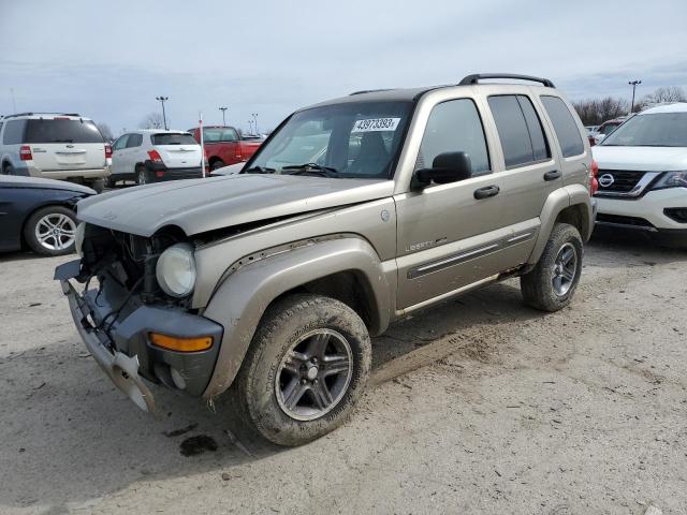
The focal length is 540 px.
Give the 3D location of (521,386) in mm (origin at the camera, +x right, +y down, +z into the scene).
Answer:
(1146, 835, 3502)

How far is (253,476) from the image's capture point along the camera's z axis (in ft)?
8.71

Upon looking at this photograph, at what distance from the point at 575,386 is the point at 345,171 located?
2.03 meters

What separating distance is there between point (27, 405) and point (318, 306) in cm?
203

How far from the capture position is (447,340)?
4.25 m

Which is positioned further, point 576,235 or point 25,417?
point 576,235

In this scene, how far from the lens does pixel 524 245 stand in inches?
164

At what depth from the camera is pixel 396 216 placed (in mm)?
3162

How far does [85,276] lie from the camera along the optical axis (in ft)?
11.0

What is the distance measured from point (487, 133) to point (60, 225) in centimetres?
587

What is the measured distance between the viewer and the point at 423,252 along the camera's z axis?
336 centimetres

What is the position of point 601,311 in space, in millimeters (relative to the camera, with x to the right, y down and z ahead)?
(2307, 485, 4852)

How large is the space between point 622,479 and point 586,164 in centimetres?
304

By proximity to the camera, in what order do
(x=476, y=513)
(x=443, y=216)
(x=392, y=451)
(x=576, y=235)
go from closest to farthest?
(x=476, y=513)
(x=392, y=451)
(x=443, y=216)
(x=576, y=235)

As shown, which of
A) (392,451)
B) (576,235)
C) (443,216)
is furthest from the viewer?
(576,235)

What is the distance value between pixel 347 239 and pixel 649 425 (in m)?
1.98

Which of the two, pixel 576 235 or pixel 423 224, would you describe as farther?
pixel 576 235

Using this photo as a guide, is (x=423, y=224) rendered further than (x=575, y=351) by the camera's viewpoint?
No

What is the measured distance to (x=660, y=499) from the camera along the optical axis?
2.42 m

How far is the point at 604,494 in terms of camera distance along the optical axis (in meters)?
2.46

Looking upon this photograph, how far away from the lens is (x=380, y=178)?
323cm

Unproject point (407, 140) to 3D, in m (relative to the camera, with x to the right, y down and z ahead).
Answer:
(0.39, -0.72, 3.33)

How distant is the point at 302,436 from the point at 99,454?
42.4 inches
